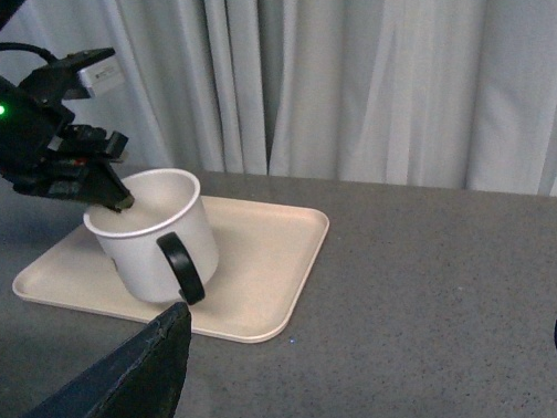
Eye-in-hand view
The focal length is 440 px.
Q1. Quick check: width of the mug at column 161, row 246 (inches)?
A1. 3.8 in

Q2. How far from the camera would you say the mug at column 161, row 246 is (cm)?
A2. 36.5 cm

